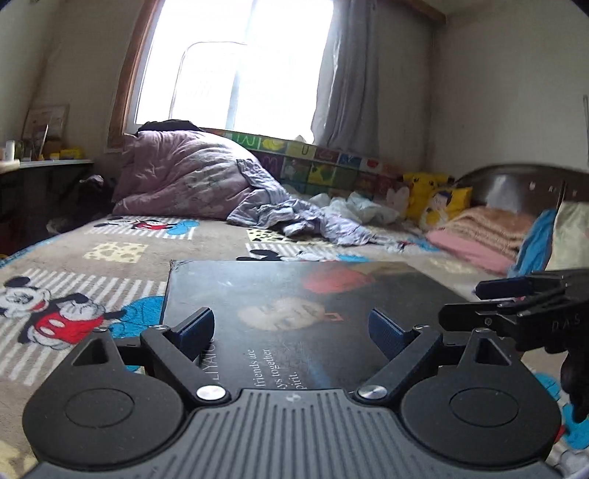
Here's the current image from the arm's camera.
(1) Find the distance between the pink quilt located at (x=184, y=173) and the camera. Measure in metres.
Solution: 1.037
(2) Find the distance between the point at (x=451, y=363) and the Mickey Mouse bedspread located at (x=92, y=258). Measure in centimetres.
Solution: 62.7
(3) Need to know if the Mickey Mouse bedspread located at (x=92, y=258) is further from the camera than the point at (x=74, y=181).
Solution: nope
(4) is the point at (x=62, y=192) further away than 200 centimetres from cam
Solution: nope
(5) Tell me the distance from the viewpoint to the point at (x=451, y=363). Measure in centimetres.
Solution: 8.2
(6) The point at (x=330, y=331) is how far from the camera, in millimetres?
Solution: 167
